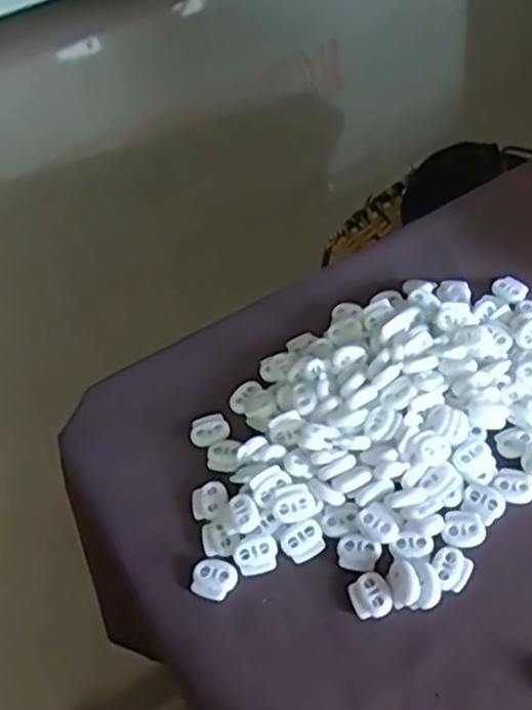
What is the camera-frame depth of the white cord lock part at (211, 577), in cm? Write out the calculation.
Edge pixels: (191, 580), (238, 580)
True size parallel to the image plane ≈ 2.4 cm
Size in the image = 238 - 191 = 47 px
Focal length ≈ 740 px
Distance from the camera = focal length · true size / size in the image = 740 · 2.4 / 47 = 37.8 cm
